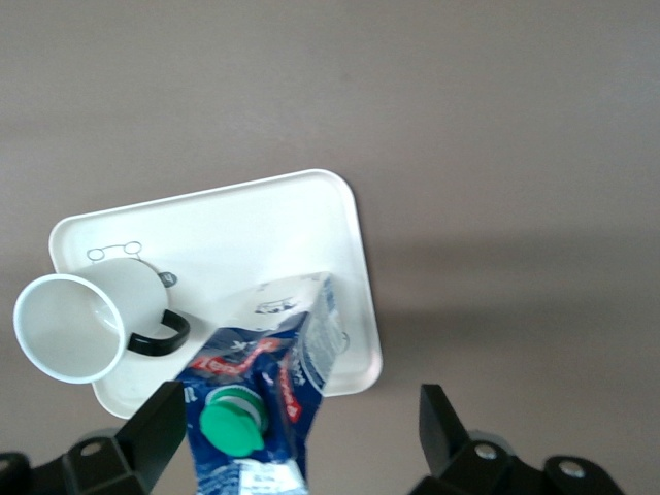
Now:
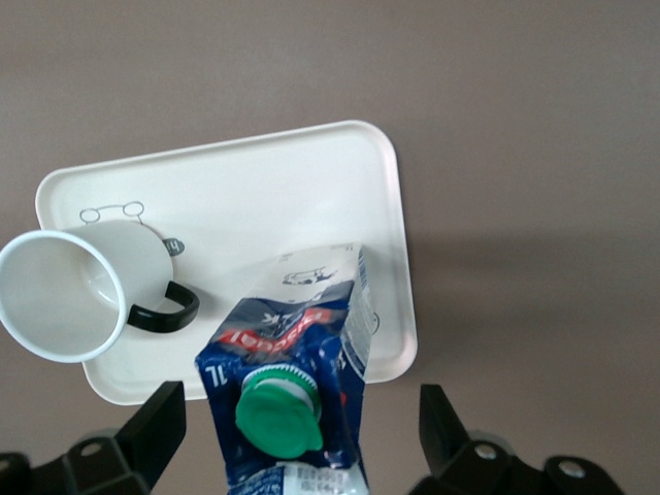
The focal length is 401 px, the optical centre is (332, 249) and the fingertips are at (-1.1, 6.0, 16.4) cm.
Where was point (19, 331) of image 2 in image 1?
[38, 358]
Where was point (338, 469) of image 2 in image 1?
[279, 464]
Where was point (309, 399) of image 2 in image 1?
[256, 412]
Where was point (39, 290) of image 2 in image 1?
[54, 322]
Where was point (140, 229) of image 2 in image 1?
[138, 266]
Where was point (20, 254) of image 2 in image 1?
[37, 294]
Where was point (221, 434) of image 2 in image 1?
[191, 439]
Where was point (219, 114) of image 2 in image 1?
[202, 166]
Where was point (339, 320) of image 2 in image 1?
[284, 348]
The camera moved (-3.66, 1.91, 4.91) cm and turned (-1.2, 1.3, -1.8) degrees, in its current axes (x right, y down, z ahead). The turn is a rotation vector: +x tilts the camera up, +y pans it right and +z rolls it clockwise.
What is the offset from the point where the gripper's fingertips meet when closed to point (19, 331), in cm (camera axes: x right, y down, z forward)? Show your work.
Same point in image 1: (38, 358)
Lens distortion: small, but there's too little parallax to triangulate reliably
Depth by eye ≈ 28.1 cm
Right of the camera ≈ -22.3 cm
Down from the camera ≈ 5.9 cm
Offset = (right, down, depth) - fingertips = (-22.3, 5.9, 28.1) - (-1.1, 6.0, 16.4) = (-21.2, -0.1, 11.7) cm
Is that point where the fingertips would close? no
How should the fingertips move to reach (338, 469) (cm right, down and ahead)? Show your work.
Same point in image 1: (279, 464)
Lens distortion: small
With the camera's turn undone = (279, 464) rotated by (1.2, -1.3, 1.8) degrees = (264, 452)
Shift in x = 264 - 338 = -74 px
Pixels from centre = 264 - 332 = -68 px
Depth = (focal length * move right - pixels from centre * move ahead) / shift = (401 * (-3.66) - (-68) * 4.91) / (-74) = (-1467.66 - (-333.88)) / (-74) = -1133.78 / (-74) = 15.3 cm
Right of the camera ≈ 0.2 cm
Down from the camera ≈ 8.5 cm
Offset = (right, down, depth) - fingertips = (0.2, 8.5, 15.3) - (-1.1, 6.0, 16.4) = (1.3, 2.5, -1.1) cm
Is that point where the fingertips would close? no
